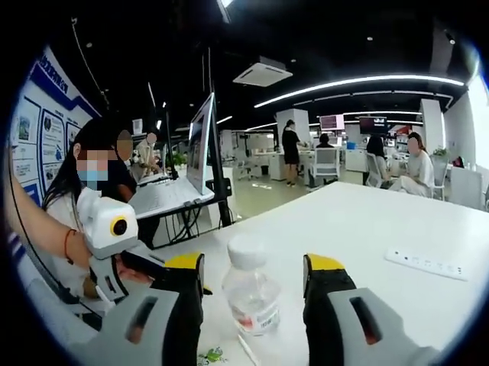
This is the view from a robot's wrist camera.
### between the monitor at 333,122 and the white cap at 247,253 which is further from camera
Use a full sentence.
Checking the monitor at 333,122 against the white cap at 247,253, the farther from the camera turns out to be the monitor.

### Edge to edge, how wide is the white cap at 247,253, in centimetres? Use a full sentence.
The span of the white cap at 247,253 from edge to edge is 2.9 cm.

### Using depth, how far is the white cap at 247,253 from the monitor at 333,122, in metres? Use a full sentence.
Going straight from the white cap at 247,253 to the monitor at 333,122 covers 3.574 m.

